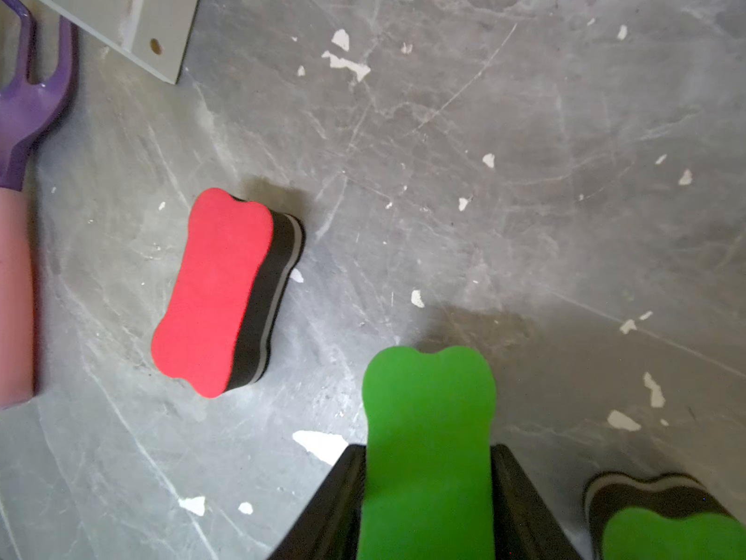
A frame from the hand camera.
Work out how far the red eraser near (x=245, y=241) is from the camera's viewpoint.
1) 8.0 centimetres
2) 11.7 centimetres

2) 11.7 centimetres

